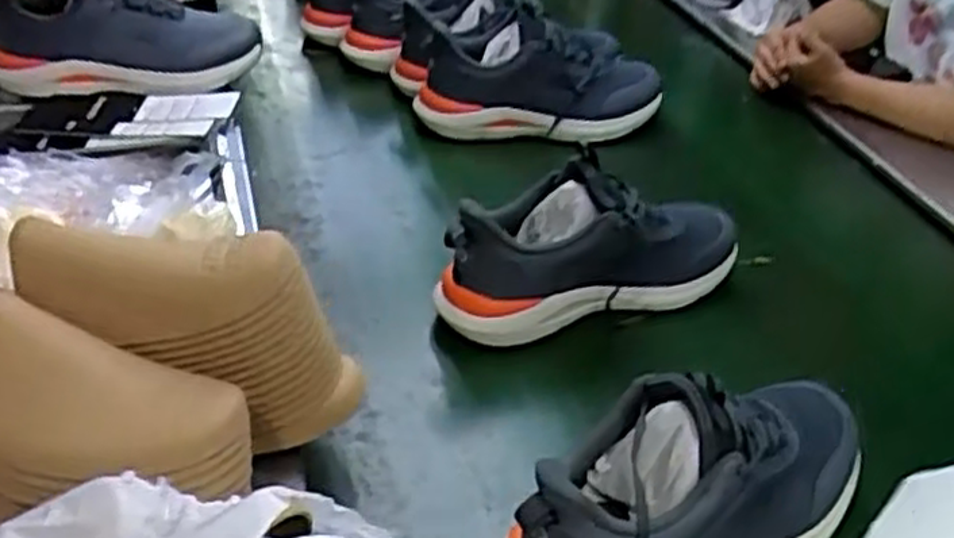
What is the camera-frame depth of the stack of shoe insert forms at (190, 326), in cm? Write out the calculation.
Edges: (26, 217), (338, 425)
True span parallel to the image plane ~ 26.2 cm
Span in pixels = sqrt((338 - 26)**2 + (425 - 217)**2) = 375 px
Focal length ~ 950 px
Distance = focal length * true span / span in pixels = 950 * 26.2 / 375 = 66.4 cm
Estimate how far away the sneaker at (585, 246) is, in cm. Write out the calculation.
Edges: (433, 293), (735, 225)
True span parallel to the image plane ~ 30.1 cm
Span in pixels = sqrt((735 - 433)**2 + (293 - 225)**2) = 310 px
Distance = focal length * true span / span in pixels = 950 * 30.1 / 310 = 92.2 cm
